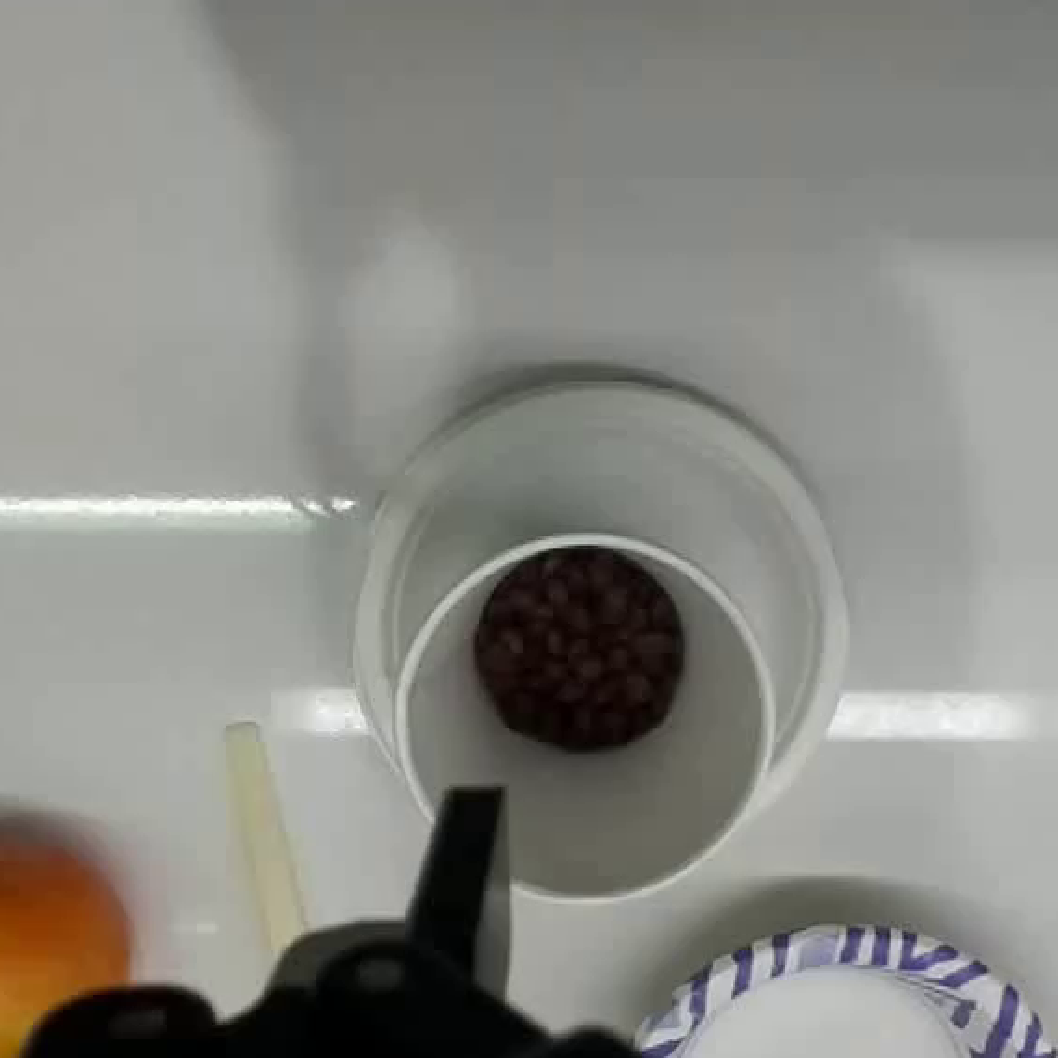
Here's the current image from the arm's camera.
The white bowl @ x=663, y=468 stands 0.05m high.
